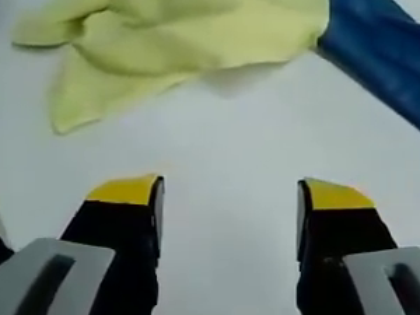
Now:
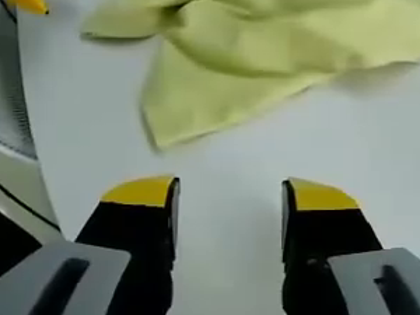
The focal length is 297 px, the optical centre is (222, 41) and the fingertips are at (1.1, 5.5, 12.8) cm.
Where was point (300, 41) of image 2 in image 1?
[171, 45]
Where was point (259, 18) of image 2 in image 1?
[142, 27]
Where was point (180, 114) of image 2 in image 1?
[75, 106]
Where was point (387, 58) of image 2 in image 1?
[245, 59]
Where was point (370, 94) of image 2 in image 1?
[236, 91]
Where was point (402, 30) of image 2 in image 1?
[267, 34]
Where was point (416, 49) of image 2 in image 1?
[284, 50]
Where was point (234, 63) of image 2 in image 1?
[118, 66]
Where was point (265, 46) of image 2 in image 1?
[142, 51]
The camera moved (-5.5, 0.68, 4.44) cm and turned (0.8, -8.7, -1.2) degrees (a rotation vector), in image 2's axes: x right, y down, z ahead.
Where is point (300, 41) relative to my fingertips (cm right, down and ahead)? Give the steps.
In image 1: (171, 45)
Lens distortion: small
Without the rotation = (171, 45) rotated by (-0.8, 8.7, 1.2) degrees = (216, 48)
Shift in x = 216 - 300 = -84 px
Pixels from centre = 216 - 222 = -6 px
Depth = (focal length · move right - pixels from centre · move ahead) / shift = (297 · (-5.5) - (-6) · 4.44) / (-84) = (-1633.5 - (-26.64)) / (-84) = -1606.86 / (-84) = 19.1 cm
Right of the camera = (x - centre x) · depth / focal length = (300 - 222) · 19.1 / 297 = 5.0 cm
Down from the camera = (y - centre y) · depth / focal length = (41 - 41) · 19.1 / 297 = 0.0 cm
Offset = (right, down, depth) - fingertips = (5.0, 0.0, 19.1) - (1.1, 5.5, 12.8) = (3.9, -5.5, 6.3) cm
Between the fingers? no
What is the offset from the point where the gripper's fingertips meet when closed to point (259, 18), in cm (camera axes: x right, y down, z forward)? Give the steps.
In image 1: (142, 27)
Lens distortion: small
Without the rotation = (142, 27) rotated by (-0.8, 8.7, 1.2) degrees = (189, 30)
Shift in x = 189 - 259 = -70 px
Pixels from centre = 189 - 222 = -33 px
Depth = (focal length · move right - pixels from centre · move ahead) / shift = (297 · (-5.5) - (-33) · 4.44) / (-70) = (-1633.5 - (-146.52)) / (-70) = -1486.98 / (-70) = 21.2 cm
Right of the camera = (x - centre x) · depth / focal length = (259 - 222) · 21.2 / 297 = 2.6 cm
Down from the camera = (y - centre y) · depth / focal length = (18 - 41) · 21.2 / 297 = -1.6 cm
Offset = (right, down, depth) - fingertips = (2.6, -1.6, 21.2) - (1.1, 5.5, 12.8) = (1.5, -7.1, 8.4) cm
Between the fingers? no
